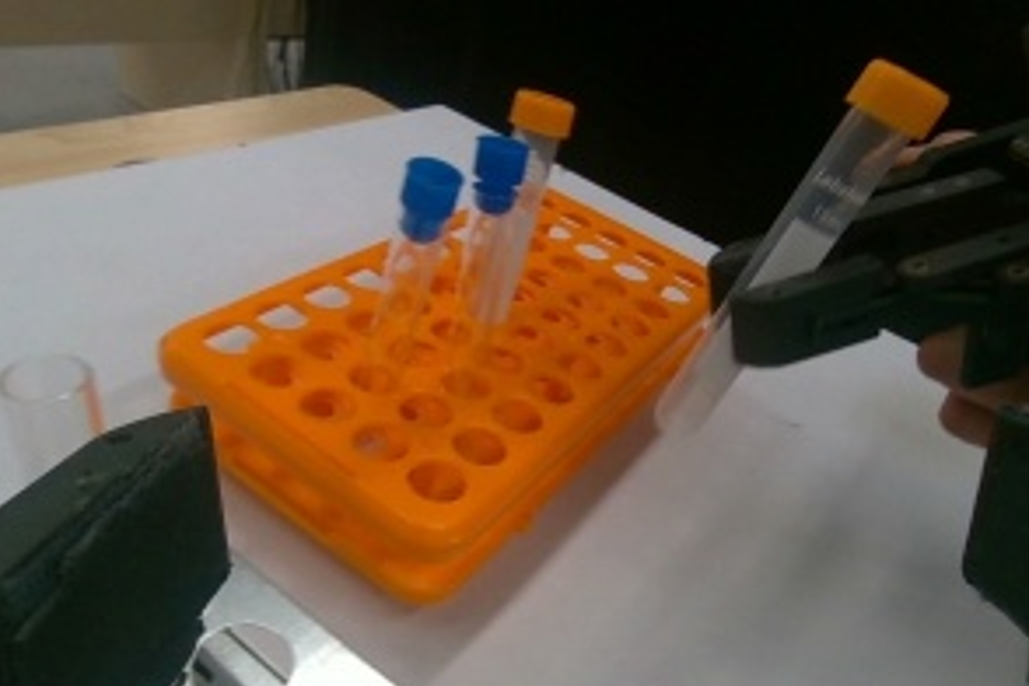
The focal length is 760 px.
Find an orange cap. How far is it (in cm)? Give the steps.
Pixel: (894, 96)
Edges: (860, 78), (937, 120)
Span in the image = sqrt((937 - 860)^2 + (120 - 78)^2) = 88 px
Real span ≈ 2.0 cm
Depth = focal length * real span / span in the image = 760 * 2.0 / 88 = 17.3 cm
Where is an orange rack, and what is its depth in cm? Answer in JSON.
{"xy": [407, 456], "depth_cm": 23.3}
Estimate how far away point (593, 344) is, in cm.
31.3
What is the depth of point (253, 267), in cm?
37.9
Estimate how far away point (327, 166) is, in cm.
48.4
